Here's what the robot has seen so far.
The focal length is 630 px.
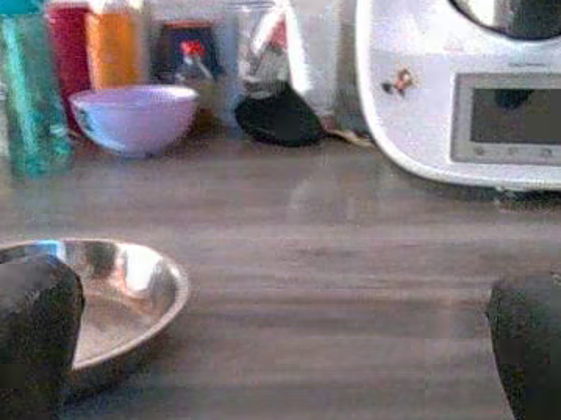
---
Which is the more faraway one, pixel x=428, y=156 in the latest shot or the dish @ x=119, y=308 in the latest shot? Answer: pixel x=428, y=156 in the latest shot
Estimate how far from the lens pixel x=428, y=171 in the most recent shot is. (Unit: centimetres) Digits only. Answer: 49.4
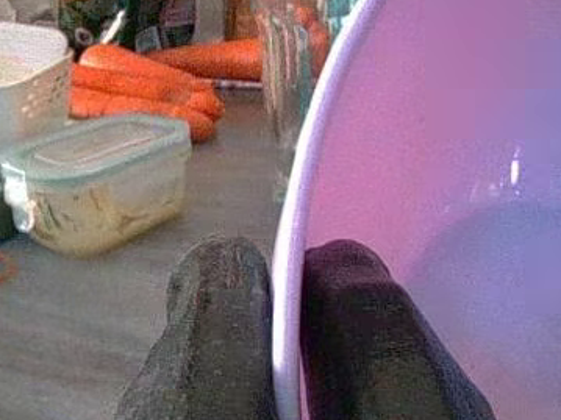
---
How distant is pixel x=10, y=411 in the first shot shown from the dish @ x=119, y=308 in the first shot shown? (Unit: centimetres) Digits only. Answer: 23.8
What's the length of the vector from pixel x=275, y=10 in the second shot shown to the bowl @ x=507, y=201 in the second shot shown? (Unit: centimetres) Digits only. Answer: 19.5
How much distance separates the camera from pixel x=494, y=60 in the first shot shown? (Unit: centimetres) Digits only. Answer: 53.7
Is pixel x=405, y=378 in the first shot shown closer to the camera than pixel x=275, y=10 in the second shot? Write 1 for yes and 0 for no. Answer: 1
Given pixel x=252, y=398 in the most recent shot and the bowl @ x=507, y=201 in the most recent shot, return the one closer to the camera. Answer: pixel x=252, y=398 in the most recent shot
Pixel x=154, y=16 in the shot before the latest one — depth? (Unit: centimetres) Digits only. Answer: 75.0
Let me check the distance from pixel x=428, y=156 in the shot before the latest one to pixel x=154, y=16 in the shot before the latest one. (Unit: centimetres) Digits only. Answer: 40.2
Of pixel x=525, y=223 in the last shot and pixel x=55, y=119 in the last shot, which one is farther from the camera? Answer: pixel x=55, y=119 in the last shot
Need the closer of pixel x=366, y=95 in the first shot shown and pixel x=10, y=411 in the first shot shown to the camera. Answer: pixel x=10, y=411 in the first shot shown
